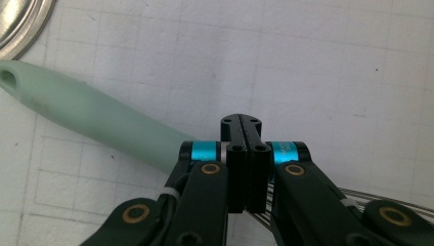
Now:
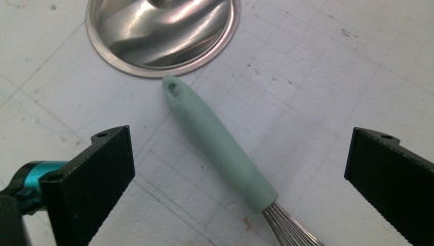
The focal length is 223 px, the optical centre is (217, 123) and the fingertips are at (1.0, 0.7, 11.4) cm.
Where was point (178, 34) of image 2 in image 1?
out of view
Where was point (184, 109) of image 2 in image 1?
[30, 98]
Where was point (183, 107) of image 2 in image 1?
[27, 96]
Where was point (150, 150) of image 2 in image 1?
[40, 169]
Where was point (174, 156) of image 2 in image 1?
[72, 161]
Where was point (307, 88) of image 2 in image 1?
out of view
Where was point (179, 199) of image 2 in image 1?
[106, 207]
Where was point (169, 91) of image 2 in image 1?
[7, 83]
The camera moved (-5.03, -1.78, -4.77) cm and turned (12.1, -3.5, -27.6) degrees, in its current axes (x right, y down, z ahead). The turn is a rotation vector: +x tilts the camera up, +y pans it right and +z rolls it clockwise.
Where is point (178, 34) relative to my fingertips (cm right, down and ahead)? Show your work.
Same point in image 1: out of view, so can't triangulate
Depth by eye ≈ 20.0 cm
Right of the camera = (x − centre x) × depth / focal length = (178 − 217) × 20.0 / 223 = -3.5 cm
Down from the camera = (y − centre y) × depth / focal length = (34 − 123) × 20.0 / 223 = -8.0 cm
From the fingertips = (right, down, depth) − fingertips = (-3.5, -8.0, 20.0) − (1.0, 0.7, 11.4) = (-4.5, -8.7, 8.6) cm
Between the fingers? no
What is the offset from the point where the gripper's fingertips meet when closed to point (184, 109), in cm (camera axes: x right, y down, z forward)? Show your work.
Same point in image 1: (30, 98)
Lens distortion: small
Corrected for the turn = (30, 98) rotated by (-12.1, 3.5, 27.6) degrees = (77, 69)
Disparity in x = 77 − 184 = -107 px
Pixels from centre = 77 − 217 = -140 px
Depth = (focal length × move right − pixels from centre × move ahead) / disparity = (223 × (-5.03) − (-140) × (-4.77)) / (-107) = (-1121.69 − 667.8) / (-107) = -1789.49 / (-107) = 16.7 cm
Right of the camera = (x − centre x) × depth / focal length = (184 − 217) × 16.7 / 223 = -2.5 cm
Down from the camera = (y − centre y) × depth / focal length = (109 − 123) × 16.7 / 223 = -1.0 cm
From the fingertips = (right, down, depth) − fingertips = (-2.5, -1.0, 16.7) − (1.0, 0.7, 11.4) = (-3.5, -1.7, 5.3) cm
Between the fingers? no
